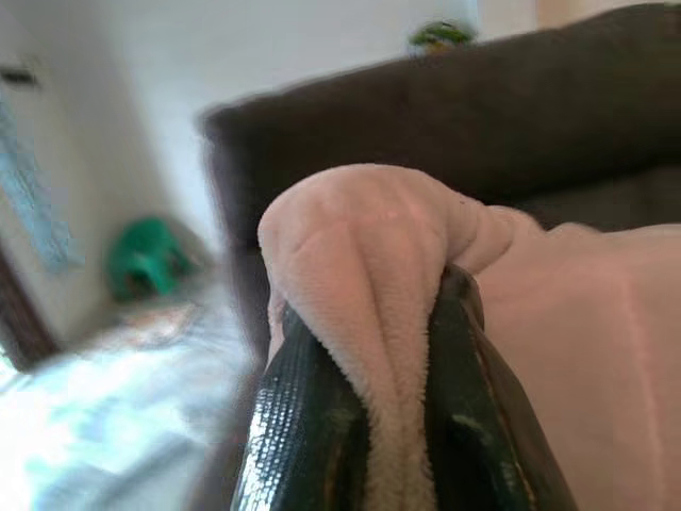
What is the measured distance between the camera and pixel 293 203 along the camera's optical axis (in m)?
0.079

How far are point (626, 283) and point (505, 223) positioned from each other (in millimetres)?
39

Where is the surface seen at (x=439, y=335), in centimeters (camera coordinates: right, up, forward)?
(1.4, -1.3, 6.4)

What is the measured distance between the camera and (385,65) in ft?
2.111

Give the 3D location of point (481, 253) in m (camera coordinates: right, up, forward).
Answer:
(0.036, -0.001, 0.114)

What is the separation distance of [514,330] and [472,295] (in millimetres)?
25

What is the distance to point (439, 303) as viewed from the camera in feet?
0.234

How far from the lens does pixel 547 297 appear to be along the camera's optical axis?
99 millimetres

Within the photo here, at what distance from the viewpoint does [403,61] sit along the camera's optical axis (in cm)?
64.5

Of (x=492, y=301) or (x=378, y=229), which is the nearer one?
(x=378, y=229)

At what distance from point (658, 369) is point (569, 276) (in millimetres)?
28

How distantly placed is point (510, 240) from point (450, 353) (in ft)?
0.241

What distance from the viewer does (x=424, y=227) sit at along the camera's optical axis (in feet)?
0.250

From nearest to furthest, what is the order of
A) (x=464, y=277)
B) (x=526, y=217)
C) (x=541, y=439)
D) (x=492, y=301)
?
(x=541, y=439)
(x=464, y=277)
(x=492, y=301)
(x=526, y=217)

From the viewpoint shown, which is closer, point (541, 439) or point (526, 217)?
point (541, 439)

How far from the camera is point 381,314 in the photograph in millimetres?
64

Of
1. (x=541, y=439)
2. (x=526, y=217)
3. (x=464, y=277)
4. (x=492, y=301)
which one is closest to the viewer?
(x=541, y=439)

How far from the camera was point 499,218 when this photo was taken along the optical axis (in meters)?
0.126

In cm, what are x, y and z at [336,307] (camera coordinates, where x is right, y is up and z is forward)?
(-0.1, -0.8, 6.1)

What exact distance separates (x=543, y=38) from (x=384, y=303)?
2.535 feet

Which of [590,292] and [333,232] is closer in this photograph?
[333,232]

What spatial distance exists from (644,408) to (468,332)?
0.044 m

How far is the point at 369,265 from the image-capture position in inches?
2.65
